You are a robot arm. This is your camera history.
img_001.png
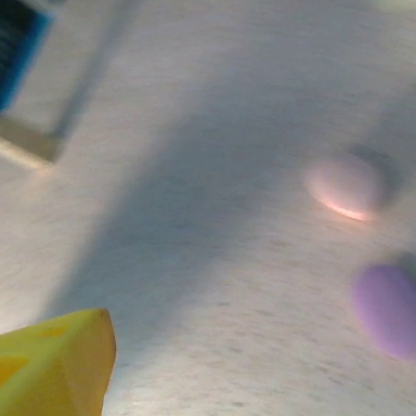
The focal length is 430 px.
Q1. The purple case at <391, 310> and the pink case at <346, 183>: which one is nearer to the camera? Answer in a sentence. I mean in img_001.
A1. Of the pink case at <346, 183> and the purple case at <391, 310>, the one nearer the lens is the purple case.

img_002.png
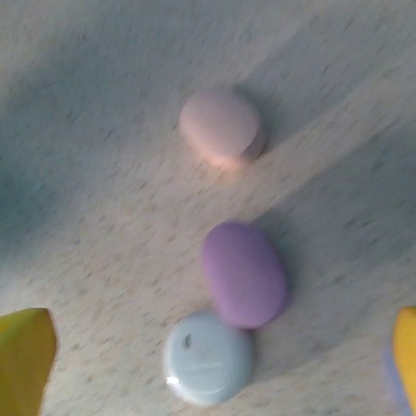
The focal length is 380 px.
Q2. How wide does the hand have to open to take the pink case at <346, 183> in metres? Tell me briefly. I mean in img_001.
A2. The width of the pink case at <346, 183> is 0.042 meters.

